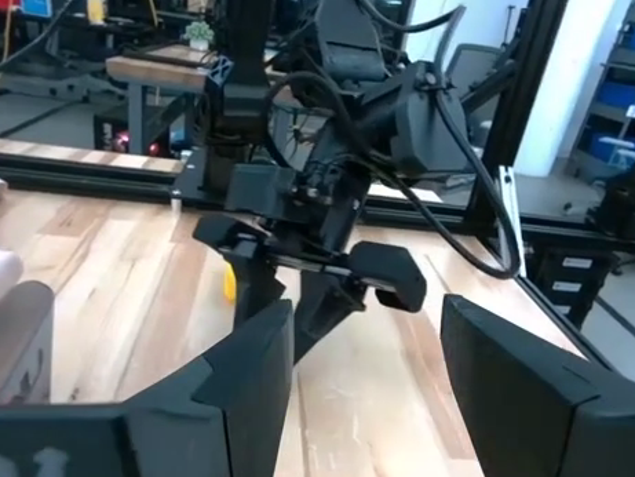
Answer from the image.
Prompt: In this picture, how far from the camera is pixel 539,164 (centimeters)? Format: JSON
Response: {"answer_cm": 446.8}

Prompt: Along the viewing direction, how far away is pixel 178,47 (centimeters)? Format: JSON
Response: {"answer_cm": 225.9}

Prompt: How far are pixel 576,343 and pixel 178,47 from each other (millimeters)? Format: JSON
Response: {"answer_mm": 2325}

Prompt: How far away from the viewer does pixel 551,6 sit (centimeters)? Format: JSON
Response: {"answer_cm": 51.5}

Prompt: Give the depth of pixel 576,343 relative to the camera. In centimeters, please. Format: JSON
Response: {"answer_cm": 43.0}

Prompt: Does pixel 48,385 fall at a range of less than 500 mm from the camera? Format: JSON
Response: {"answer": true}

